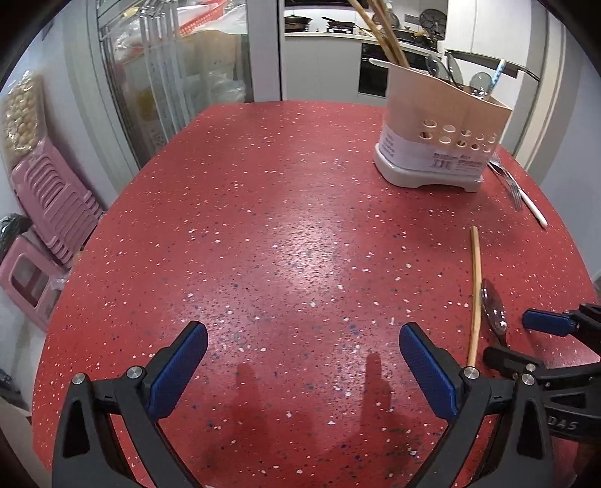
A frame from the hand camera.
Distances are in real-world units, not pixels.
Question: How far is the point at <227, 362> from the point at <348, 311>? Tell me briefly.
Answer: They're about 87 mm apart.

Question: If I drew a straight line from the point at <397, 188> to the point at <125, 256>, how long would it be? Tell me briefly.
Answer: I get 300 mm.

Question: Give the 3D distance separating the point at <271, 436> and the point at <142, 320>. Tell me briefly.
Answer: roughly 128 mm

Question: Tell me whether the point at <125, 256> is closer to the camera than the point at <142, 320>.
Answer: no

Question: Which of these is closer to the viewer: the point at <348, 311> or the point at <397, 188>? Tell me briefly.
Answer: The point at <348, 311> is closer.

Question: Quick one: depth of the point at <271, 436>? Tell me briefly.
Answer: 105 mm from the camera.

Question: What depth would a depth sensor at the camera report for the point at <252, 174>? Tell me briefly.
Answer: That's 253 mm.

